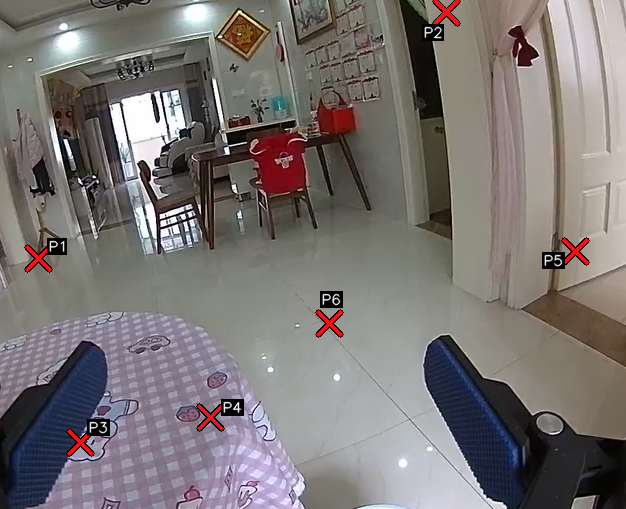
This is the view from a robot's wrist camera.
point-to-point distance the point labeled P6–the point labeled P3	1.56 m
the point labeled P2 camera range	1.45 m
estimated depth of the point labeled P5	1.68 m
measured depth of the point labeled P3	0.37 m
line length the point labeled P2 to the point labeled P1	4.30 m
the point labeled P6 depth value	1.89 m
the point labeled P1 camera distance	3.61 m
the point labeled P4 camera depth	0.41 m
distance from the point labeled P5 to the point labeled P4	1.91 m
